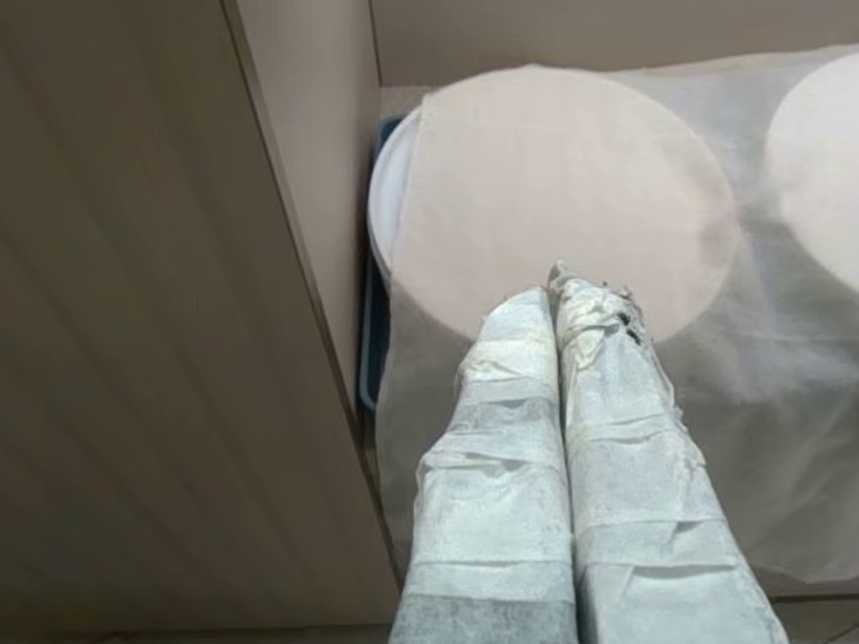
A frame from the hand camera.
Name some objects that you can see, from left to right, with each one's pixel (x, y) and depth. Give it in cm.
1. blue plastic tray: [376, 323]; 56.9 cm
2. white round lid: [388, 183]; 57.8 cm
3. white round lid: [513, 173]; 59.1 cm

